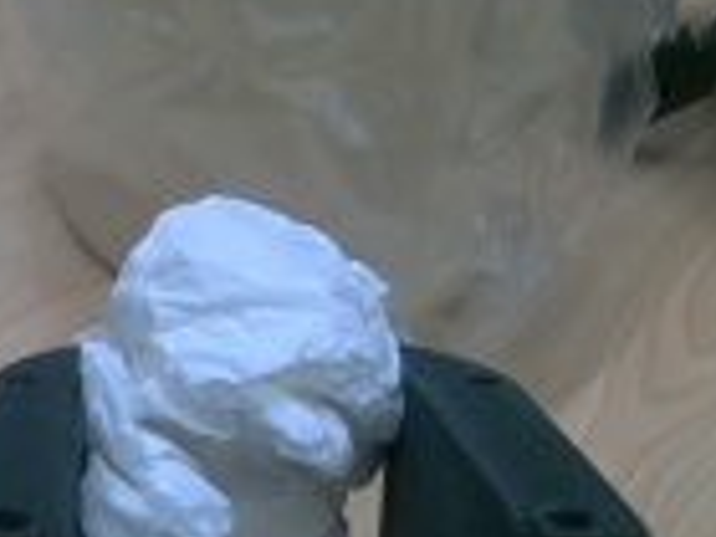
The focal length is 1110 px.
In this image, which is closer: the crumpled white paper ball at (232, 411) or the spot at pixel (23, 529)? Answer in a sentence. From the camera's viewpoint, the closer of the crumpled white paper ball at (232, 411) and the spot at pixel (23, 529) is the spot at pixel (23, 529).
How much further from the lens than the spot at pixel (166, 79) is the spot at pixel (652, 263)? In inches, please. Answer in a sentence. Relative to the spot at pixel (166, 79), the spot at pixel (652, 263) is further back by 4.6 inches.
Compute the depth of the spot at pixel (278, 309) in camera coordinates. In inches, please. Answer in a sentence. The spot at pixel (278, 309) is at a depth of 3.8 inches.
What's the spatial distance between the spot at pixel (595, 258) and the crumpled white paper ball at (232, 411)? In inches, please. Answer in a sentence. The distance separating the spot at pixel (595, 258) and the crumpled white paper ball at (232, 411) is roughly 10.7 inches.
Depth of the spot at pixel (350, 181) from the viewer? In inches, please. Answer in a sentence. Seen from the camera, the spot at pixel (350, 181) lies at a depth of 9.6 inches.
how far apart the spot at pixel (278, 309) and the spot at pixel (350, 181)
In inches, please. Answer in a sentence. distance from the spot at pixel (278, 309) to the spot at pixel (350, 181) is roughly 5.8 inches
